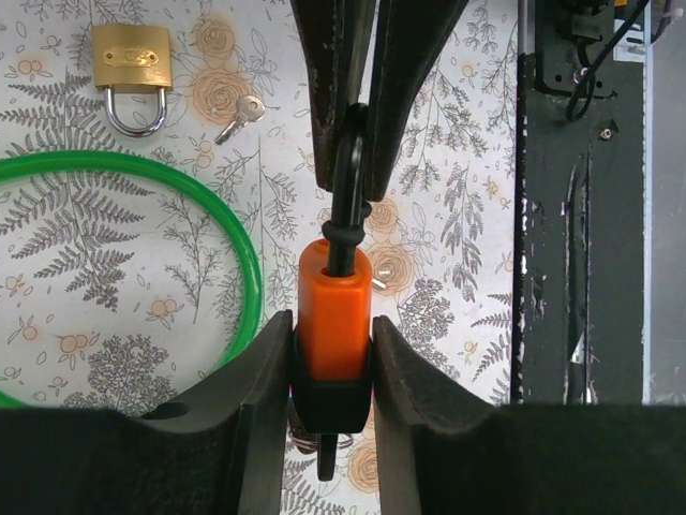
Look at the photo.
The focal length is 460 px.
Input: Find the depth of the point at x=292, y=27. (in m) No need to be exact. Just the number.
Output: 0.34
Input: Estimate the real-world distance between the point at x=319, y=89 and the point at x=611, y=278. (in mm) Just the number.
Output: 379
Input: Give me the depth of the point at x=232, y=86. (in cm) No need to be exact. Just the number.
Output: 33
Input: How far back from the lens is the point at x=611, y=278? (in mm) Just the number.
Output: 393
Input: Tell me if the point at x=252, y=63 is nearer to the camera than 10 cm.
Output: no
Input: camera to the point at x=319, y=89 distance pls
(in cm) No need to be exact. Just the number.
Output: 10
